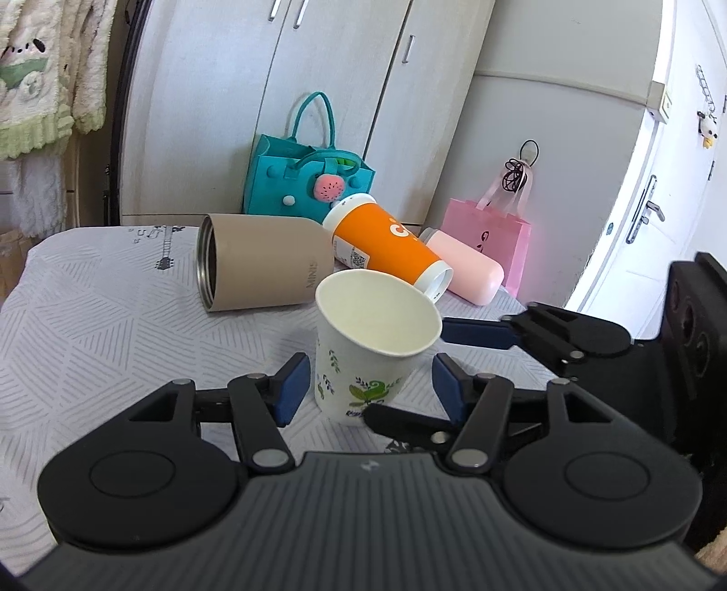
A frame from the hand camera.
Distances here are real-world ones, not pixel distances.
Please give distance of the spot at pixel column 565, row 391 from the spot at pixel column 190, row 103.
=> 89.2 cm
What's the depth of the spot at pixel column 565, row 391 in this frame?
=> 8.4 cm
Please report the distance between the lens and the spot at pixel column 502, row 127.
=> 98.6 cm
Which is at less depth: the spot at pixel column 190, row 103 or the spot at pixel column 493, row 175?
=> The spot at pixel column 190, row 103
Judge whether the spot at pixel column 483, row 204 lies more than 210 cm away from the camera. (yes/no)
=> No
